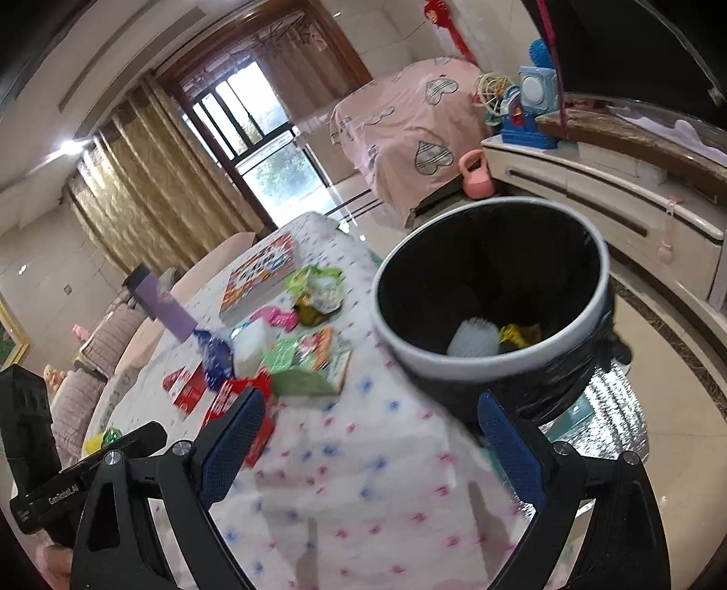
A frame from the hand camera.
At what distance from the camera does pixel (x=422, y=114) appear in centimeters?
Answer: around 115.5 cm
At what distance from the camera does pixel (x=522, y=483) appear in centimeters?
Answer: around 6.5 cm
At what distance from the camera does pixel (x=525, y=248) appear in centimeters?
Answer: around 25.7 cm
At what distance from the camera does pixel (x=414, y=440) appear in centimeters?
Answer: around 16.2 cm
